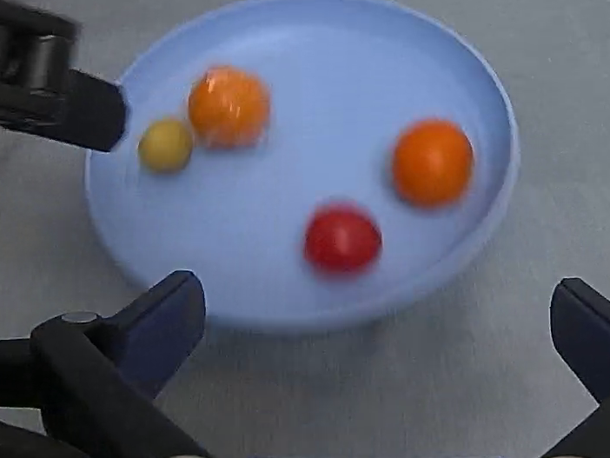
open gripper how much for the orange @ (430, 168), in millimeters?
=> 34mm
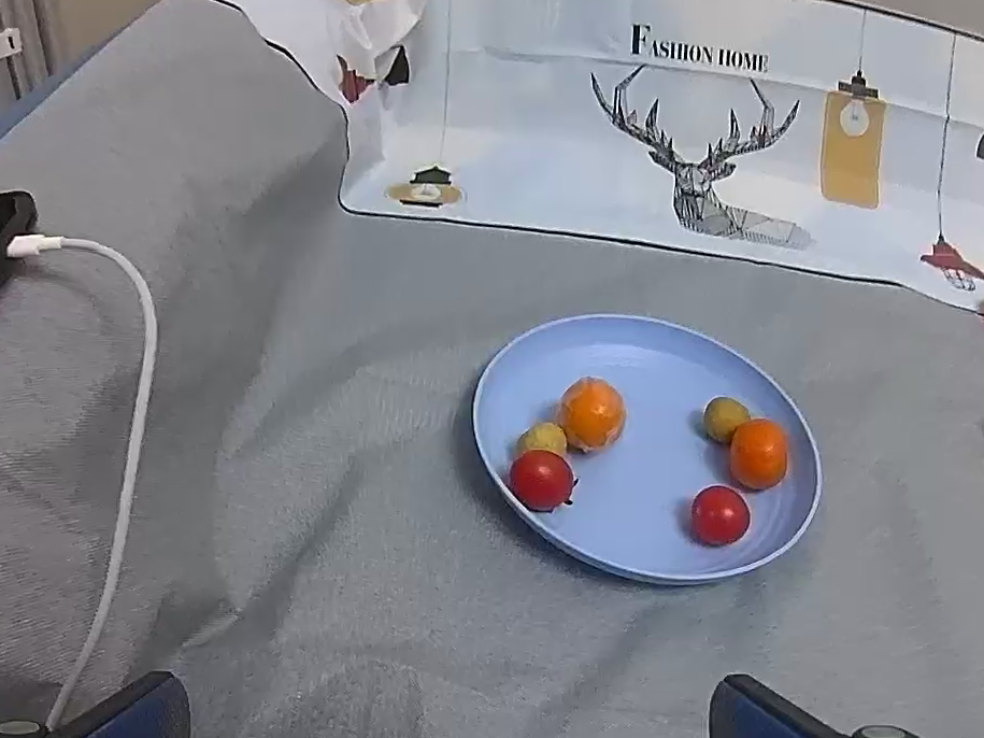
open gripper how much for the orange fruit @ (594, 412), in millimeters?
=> 36mm
